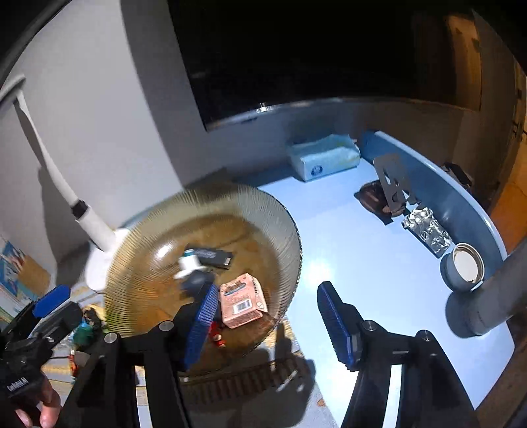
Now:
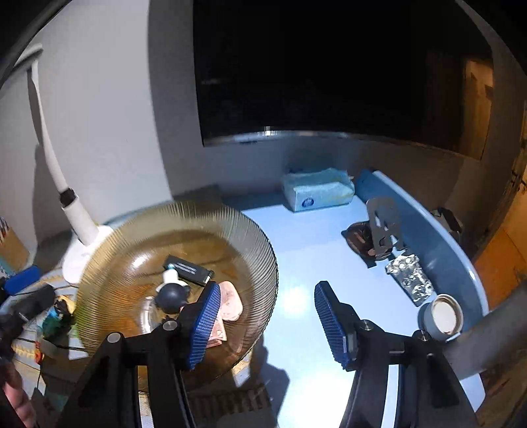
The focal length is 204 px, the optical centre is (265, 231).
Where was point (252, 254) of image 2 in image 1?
[271, 225]
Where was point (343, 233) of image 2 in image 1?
[355, 194]
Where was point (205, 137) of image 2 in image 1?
[207, 123]
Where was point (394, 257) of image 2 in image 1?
[408, 212]
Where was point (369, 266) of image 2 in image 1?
[386, 223]
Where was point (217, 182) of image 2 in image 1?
[224, 165]
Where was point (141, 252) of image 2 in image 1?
[162, 244]
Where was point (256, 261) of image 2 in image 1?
[276, 231]
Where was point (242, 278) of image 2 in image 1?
[264, 251]
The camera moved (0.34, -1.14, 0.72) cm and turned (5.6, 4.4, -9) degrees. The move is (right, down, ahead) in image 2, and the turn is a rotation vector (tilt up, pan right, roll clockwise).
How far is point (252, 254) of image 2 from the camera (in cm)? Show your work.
Match in image 1: (271, 225)
Lens distortion: small
Without the rotation = (271, 225) rotated by (-5.6, -4.4, 9) degrees = (255, 245)
Parallax in y = 245 - 254 = -9 px, too small to triangulate
Estimated depth ~ 28.1 cm
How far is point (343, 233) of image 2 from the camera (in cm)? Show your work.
Match in image 1: (355, 194)
Lens distortion: too large to triangulate
Estimated depth ~ 36.6 cm
